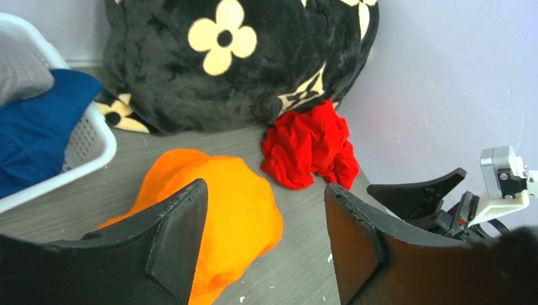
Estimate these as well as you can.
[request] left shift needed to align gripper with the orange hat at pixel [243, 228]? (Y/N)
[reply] Y
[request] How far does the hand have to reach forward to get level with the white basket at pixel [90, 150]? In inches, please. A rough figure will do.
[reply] 7
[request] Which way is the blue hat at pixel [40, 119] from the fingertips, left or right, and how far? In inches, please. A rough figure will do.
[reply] left by 11
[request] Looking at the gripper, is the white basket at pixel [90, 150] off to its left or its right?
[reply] left
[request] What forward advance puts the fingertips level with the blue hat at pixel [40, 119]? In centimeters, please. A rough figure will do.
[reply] 16
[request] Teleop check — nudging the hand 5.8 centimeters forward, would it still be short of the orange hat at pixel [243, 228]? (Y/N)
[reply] N
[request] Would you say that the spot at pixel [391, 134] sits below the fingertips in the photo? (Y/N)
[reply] N
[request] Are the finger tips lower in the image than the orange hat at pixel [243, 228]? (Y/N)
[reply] N
